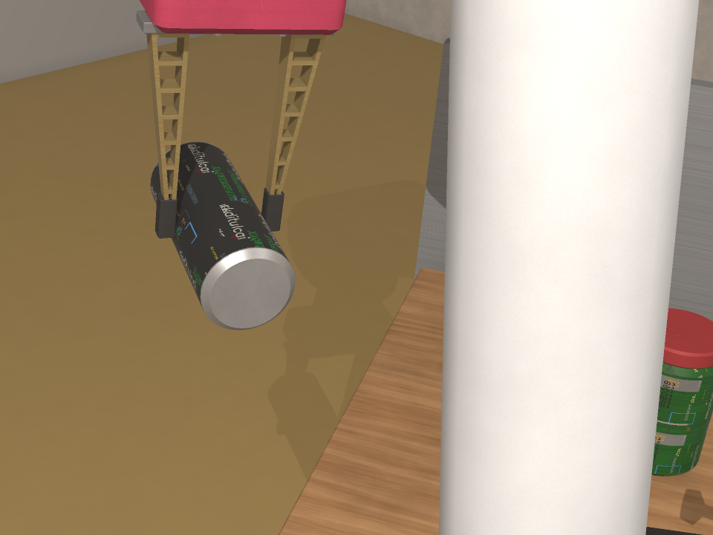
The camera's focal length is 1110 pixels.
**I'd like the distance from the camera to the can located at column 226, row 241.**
Somewhere near 59 centimetres.

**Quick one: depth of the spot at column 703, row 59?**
Estimated at 364 centimetres.

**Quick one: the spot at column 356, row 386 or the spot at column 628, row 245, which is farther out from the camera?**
The spot at column 356, row 386 is the more distant one.

